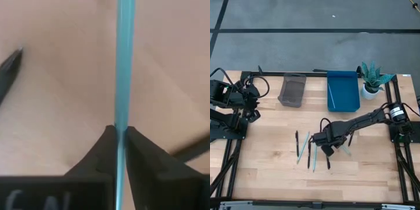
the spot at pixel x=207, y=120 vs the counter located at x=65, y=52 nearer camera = counter located at x=65, y=52
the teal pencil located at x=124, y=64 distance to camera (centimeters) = 11.4
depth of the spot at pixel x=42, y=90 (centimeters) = 11.4
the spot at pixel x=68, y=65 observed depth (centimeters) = 11.0
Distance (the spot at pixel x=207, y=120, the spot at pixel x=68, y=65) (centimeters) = 10.9
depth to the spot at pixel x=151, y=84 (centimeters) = 12.3
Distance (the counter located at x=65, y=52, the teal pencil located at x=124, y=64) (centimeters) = 3.5
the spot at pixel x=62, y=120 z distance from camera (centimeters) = 12.4
